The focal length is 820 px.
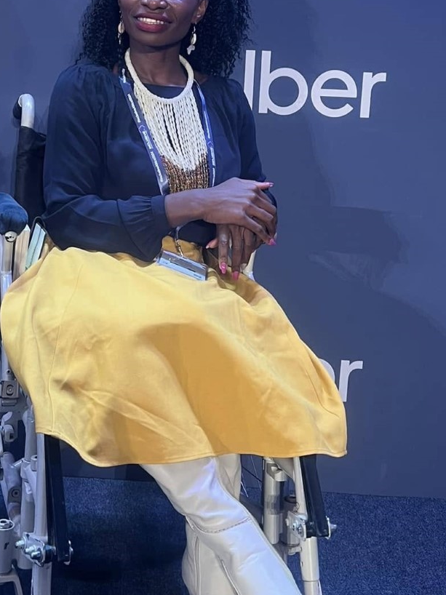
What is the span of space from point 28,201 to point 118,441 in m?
0.64

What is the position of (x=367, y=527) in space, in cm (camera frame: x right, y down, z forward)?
(41, 64, 247)

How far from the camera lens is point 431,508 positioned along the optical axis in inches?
102

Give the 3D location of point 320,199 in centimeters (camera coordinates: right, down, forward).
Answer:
(28, -28, 235)

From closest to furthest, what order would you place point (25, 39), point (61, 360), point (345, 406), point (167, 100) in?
point (61, 360) → point (167, 100) → point (25, 39) → point (345, 406)

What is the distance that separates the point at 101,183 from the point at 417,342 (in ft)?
3.85

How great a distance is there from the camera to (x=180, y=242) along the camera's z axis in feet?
5.74

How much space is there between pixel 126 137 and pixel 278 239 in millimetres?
766

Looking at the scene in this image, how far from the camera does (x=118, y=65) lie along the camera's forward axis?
1.85 m

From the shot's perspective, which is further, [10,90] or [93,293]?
[10,90]

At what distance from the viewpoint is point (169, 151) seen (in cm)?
176

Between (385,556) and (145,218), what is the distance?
125 cm

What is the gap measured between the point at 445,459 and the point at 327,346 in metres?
0.52

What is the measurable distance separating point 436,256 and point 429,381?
0.38 m

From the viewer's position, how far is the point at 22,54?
2.19m

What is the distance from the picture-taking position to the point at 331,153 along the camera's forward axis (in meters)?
2.31

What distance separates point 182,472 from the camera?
58.6 inches

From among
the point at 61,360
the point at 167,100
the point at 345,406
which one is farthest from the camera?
the point at 345,406

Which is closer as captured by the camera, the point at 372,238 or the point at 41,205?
the point at 41,205

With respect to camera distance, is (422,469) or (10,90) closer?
(10,90)

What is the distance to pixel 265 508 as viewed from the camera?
67.0 inches

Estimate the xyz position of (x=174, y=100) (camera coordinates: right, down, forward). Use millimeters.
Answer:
(-109, -444, 1813)

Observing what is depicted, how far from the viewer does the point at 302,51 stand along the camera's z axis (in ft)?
7.28
